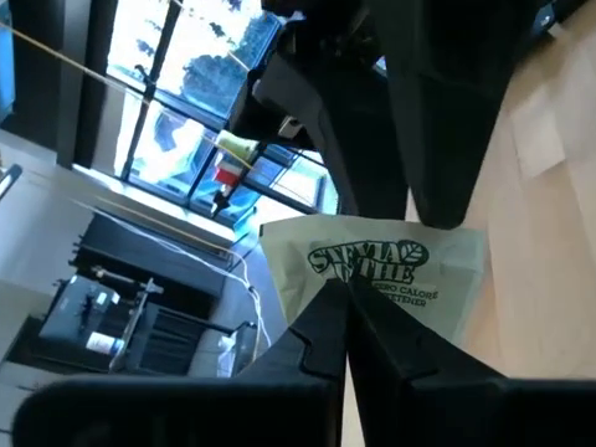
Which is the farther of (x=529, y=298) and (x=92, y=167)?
(x=92, y=167)

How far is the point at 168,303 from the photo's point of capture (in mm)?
4180

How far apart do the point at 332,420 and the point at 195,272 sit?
4583 mm

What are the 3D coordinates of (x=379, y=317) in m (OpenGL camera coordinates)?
(0.016, -0.019, -0.080)

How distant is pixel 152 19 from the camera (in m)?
3.281

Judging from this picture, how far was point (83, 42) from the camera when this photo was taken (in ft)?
11.050

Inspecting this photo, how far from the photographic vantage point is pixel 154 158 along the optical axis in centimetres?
430.4

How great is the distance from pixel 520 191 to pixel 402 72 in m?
0.365

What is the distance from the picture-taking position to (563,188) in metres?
0.364

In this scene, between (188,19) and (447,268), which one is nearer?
(447,268)

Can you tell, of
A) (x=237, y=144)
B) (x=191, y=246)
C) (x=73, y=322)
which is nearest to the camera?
(x=237, y=144)

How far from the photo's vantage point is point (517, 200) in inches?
16.10

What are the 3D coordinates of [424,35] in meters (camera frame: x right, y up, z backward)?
(0.032, 0.047, -0.100)

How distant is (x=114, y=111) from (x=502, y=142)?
13.415 ft

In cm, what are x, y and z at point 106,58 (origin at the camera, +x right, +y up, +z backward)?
(-166.9, 143.2, -353.5)

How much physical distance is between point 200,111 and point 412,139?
400.6 centimetres

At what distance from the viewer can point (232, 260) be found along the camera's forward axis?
4826 millimetres

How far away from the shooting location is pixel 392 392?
67mm

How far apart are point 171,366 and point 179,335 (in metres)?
0.286

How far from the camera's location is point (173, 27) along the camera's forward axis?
3339mm

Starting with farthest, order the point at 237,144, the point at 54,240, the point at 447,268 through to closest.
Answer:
the point at 54,240
the point at 237,144
the point at 447,268

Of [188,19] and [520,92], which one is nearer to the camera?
[520,92]

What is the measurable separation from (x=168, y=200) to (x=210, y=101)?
1.446m
